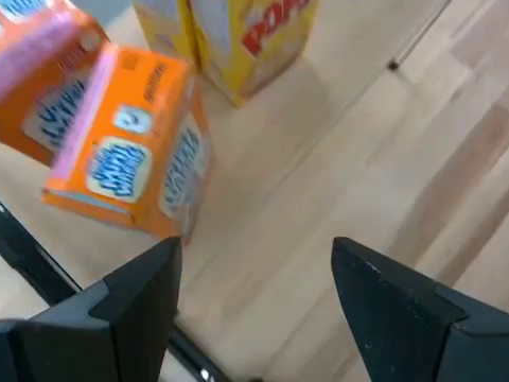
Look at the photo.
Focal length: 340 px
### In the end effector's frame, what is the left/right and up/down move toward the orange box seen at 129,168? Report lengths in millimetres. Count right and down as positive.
-48, -21

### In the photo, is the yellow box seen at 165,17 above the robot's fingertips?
yes

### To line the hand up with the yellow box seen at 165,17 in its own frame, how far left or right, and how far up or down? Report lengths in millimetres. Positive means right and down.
-51, -86

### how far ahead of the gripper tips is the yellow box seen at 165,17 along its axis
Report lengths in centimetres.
14.1

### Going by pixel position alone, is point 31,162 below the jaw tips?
no

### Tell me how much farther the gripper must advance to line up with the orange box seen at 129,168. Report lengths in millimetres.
27

